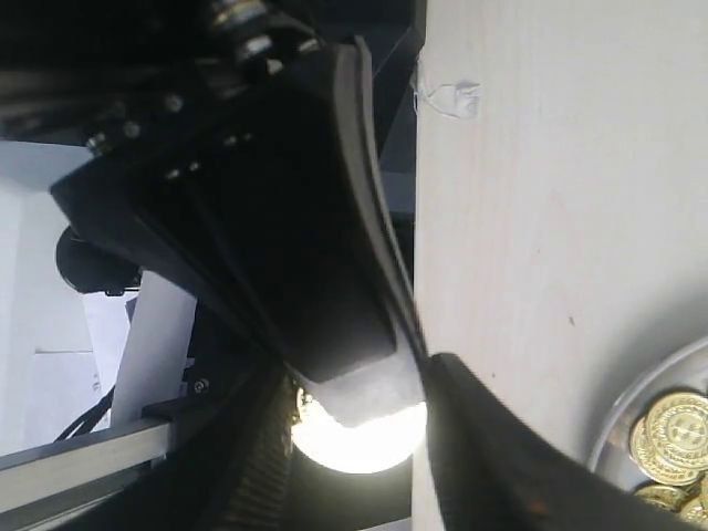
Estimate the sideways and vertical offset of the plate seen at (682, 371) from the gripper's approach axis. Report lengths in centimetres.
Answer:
right: 15.0 centimetres and down: 6.9 centimetres
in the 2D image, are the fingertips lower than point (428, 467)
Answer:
no
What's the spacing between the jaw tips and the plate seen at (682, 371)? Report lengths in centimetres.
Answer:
approximately 20.0 centimetres
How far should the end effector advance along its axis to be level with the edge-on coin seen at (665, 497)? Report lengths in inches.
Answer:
approximately 3.6 inches
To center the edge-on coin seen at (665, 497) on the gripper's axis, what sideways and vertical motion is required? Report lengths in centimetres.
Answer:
right: 14.2 centimetres and down: 12.2 centimetres
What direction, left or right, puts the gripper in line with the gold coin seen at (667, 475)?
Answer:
right
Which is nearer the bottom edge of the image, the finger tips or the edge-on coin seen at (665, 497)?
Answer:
the edge-on coin seen at (665, 497)
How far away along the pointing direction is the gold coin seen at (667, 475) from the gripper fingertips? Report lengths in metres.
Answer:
approximately 0.095 metres
